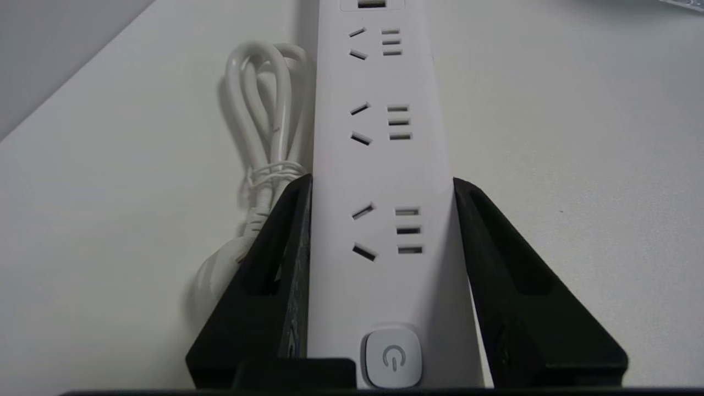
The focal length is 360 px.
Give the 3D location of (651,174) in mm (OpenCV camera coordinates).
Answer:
(131, -9, 152)

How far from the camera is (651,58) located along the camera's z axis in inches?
7.04

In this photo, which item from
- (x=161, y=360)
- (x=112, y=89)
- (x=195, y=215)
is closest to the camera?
(x=161, y=360)

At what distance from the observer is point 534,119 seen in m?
0.16

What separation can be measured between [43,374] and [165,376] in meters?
0.04

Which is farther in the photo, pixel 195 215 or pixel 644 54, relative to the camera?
pixel 644 54

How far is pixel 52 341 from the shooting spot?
0.387 ft

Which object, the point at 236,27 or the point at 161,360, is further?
the point at 236,27

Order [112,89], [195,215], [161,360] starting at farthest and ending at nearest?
[112,89] > [195,215] > [161,360]

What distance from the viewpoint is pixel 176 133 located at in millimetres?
156

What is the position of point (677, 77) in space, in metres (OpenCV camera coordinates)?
(0.164, -0.059, 0.175)

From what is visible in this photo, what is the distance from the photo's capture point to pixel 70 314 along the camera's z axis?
0.396 feet

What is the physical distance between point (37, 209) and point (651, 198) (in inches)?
9.74

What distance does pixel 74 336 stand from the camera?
4.66 inches

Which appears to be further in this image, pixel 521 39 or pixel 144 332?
pixel 521 39

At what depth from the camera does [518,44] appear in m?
0.18

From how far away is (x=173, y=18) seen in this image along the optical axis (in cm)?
18.2

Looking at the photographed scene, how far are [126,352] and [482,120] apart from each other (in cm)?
16.4

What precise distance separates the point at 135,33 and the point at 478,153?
17.6 centimetres

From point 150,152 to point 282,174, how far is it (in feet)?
0.21

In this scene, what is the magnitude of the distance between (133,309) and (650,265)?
19.3cm

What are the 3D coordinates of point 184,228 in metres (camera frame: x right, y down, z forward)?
(-0.064, 0.013, 0.137)

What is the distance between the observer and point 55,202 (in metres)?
0.14
